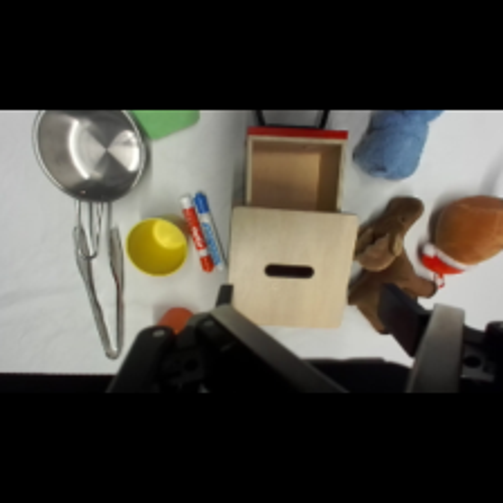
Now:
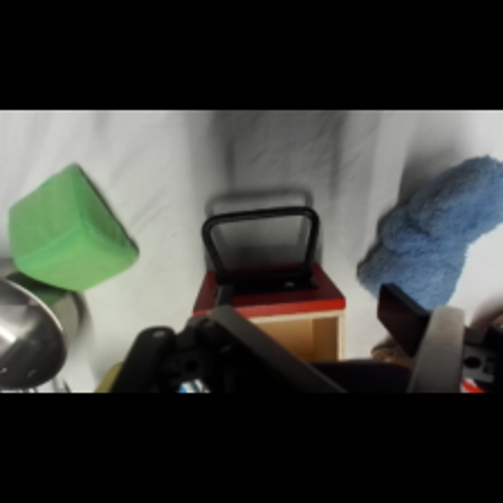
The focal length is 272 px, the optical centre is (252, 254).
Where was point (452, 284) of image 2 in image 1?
[417, 152]
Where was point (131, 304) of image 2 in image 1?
[185, 160]
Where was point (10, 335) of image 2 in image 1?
[87, 175]
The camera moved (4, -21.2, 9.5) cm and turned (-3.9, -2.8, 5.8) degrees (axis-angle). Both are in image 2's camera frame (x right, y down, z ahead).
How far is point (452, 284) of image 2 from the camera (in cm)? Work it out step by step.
In image 1: (417, 152)
Lens distortion: small
Without the rotation = (417, 152) rotated by (3.9, 2.8, -5.8) degrees = (428, 109)
Disparity in y = 109 - 284 = -175 px
Pixels from centre = 109 - 254 = -145 px
Depth = (focal length * move down - pixels from centre * move ahead) / disparity = (272 * (-21.2) - (-145) * 9.5) / (-175) = (-5766.4 - (-1377.5)) / (-175) = -4388.9 / (-175) = 25.1 cm
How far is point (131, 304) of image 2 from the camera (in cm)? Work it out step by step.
In image 1: (185, 160)
Lens distortion: small
Without the rotation = (185, 160) rotated by (3.9, 2.8, -5.8) degrees = (187, 147)
Disparity in y = 147 - 304 = -157 px
Pixels from centre = 147 - 254 = -107 px
Depth = (focal length * move down - pixels from centre * move ahead) / disparity = (272 * (-21.2) - (-107) * 9.5) / (-157) = (-5766.4 - (-1016.5)) / (-157) = -4749.9 / (-157) = 30.3 cm
